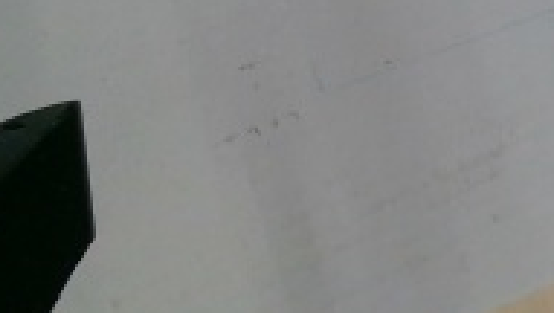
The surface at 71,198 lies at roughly 95 mm from the camera.
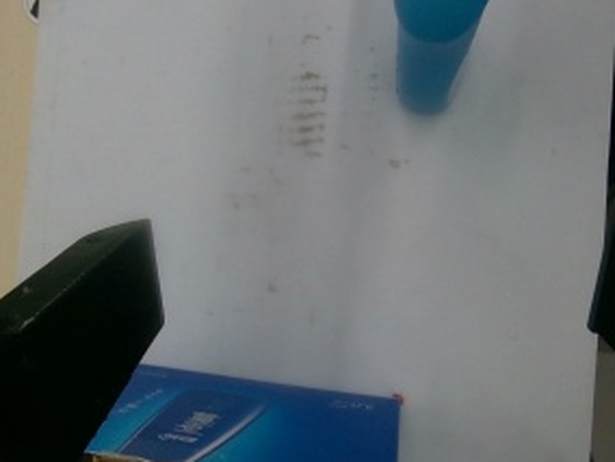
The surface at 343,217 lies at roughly 387 mm from the camera.
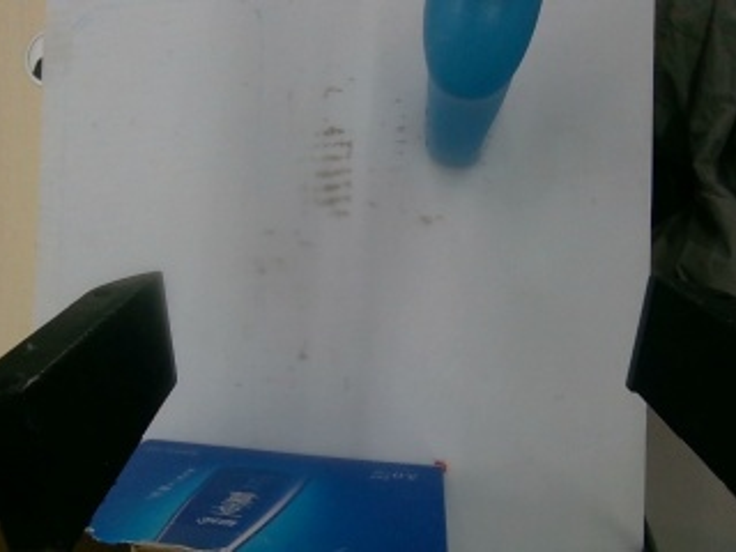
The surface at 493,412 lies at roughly 379 mm from the camera.
